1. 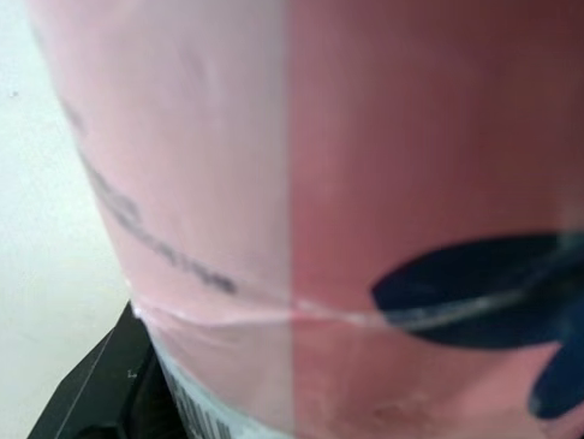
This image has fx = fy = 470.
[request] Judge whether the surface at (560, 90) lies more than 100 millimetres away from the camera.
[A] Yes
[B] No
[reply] B
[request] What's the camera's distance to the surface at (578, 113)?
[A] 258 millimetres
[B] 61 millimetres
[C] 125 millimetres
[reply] B
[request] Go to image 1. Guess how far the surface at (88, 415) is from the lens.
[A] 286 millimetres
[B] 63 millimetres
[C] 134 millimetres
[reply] B
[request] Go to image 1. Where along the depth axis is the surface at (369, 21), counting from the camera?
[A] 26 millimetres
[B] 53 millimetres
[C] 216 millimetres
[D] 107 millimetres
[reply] B
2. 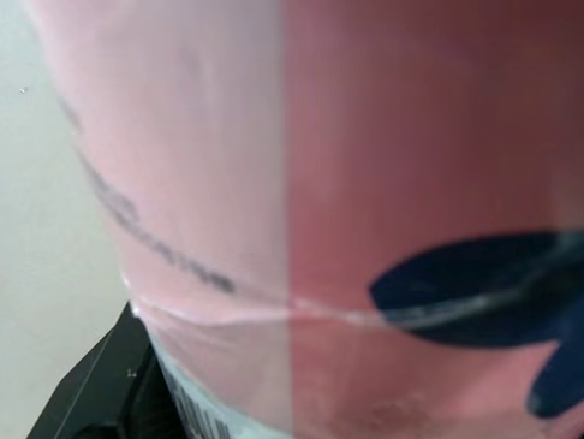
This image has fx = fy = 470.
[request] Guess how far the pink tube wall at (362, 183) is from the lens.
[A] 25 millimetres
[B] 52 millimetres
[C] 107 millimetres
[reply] B
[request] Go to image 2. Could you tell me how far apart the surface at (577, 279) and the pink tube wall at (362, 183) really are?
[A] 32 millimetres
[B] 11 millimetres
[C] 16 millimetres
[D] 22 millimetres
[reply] A
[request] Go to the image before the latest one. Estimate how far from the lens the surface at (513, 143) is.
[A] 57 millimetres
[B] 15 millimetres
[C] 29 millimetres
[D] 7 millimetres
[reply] A
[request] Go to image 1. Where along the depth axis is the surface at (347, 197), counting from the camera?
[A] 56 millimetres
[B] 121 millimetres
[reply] A
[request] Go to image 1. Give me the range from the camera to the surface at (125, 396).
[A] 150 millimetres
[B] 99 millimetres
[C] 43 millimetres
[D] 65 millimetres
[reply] D
